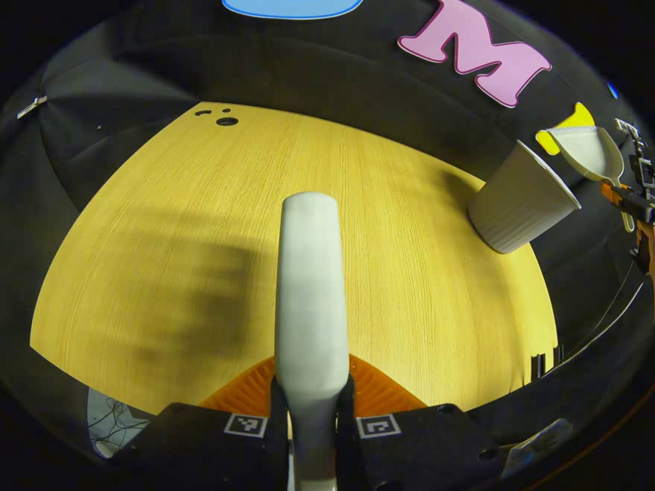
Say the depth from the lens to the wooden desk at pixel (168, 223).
27.4 cm.

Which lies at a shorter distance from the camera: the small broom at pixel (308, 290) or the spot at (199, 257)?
The small broom at pixel (308, 290).

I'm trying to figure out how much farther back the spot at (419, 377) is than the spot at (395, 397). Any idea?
17.1 cm.

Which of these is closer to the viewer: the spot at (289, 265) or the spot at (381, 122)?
The spot at (289, 265).

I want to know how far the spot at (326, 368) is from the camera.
9.5 cm.

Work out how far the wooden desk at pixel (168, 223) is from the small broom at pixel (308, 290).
27.0 cm.

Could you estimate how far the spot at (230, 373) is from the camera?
19.8 cm.

